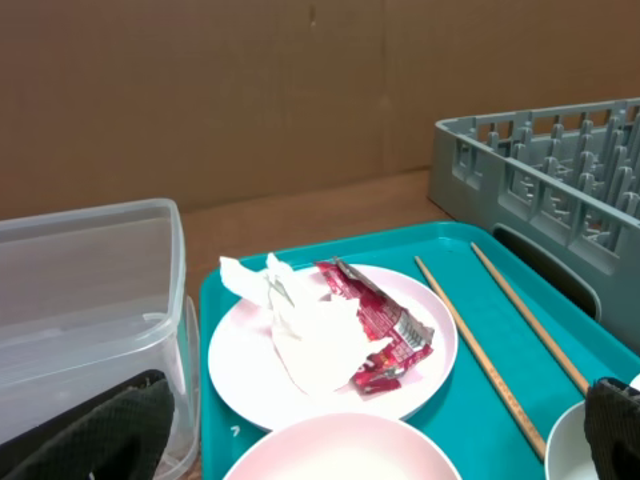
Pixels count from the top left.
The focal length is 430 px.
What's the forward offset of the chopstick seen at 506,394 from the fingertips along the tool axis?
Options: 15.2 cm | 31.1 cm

15.2 cm

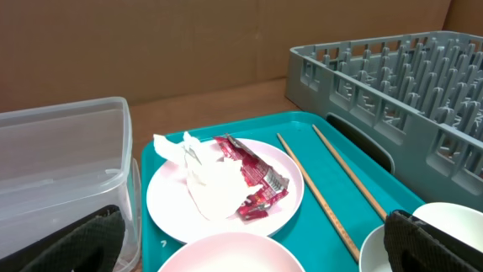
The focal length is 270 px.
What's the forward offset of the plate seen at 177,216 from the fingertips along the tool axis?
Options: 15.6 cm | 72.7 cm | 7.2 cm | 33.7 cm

15.6 cm

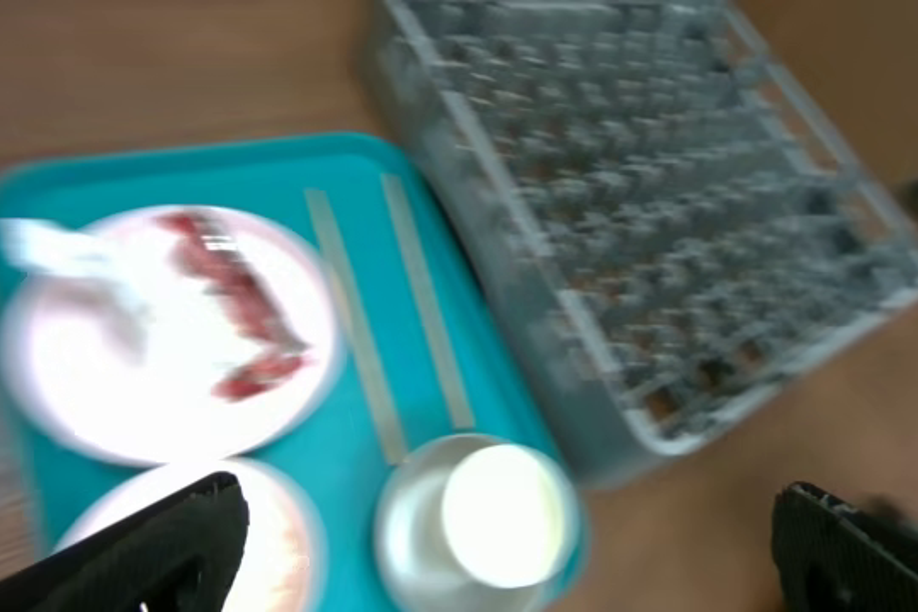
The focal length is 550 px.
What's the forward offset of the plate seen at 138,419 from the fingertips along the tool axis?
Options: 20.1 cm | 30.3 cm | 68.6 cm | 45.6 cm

20.1 cm

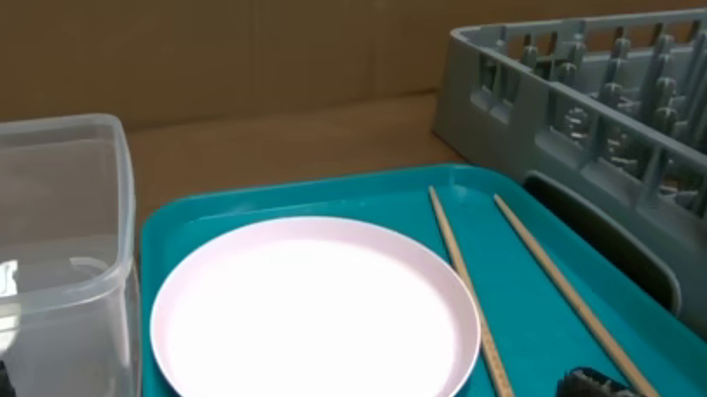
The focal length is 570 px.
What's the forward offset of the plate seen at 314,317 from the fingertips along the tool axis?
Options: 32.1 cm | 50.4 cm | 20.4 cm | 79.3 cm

20.4 cm

